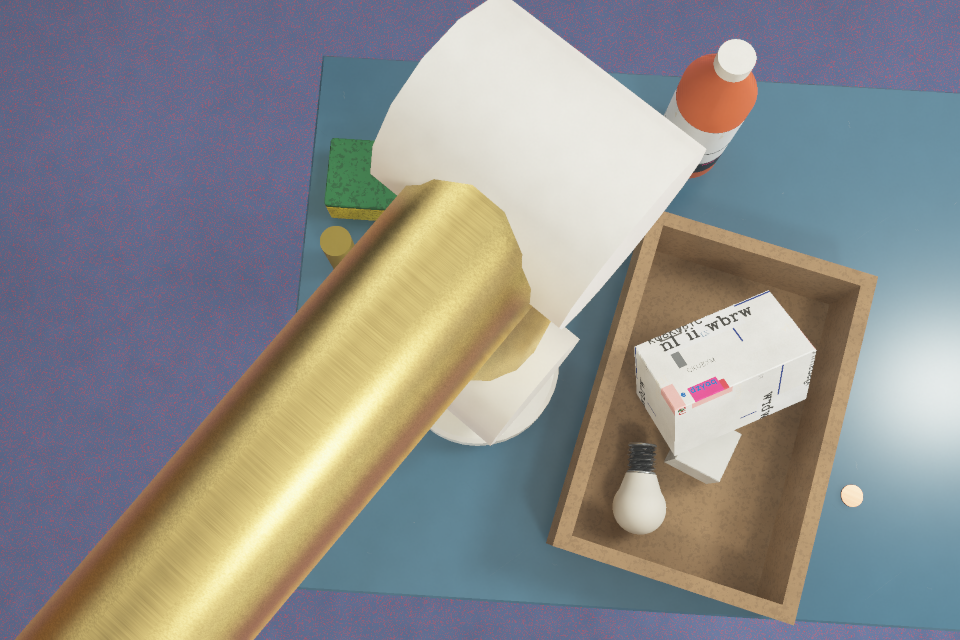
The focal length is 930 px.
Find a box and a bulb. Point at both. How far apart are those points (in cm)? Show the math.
Box: at (723, 371), depth: about 72.9 cm
Bulb: at (640, 493), depth: about 78.5 cm
Offset across the image: about 12.0 cm
Depth offset = 78.5 - 72.9 = 5.6 cm
Distance = sqrt(offset across the image^2 + depth offset^2) = sqrt(12.0^2 + 5.6^2) = 13.2 cm
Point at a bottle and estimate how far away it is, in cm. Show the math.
Location: (715, 99)
Edge pixels: (678, 84), (740, 125)
Size in the image = sqrt((740 - 678)^2 + (125 - 84)^2) = 74 px
Real size: about 6.2 cm
Depth = focal length * real size / size in the image = 930 * 6.2 / 74 = 77.9 cm
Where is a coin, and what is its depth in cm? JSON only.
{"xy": [851, 495], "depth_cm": 82.8}
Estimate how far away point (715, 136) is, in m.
0.792
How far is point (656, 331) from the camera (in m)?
0.857
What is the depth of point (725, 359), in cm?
73.5
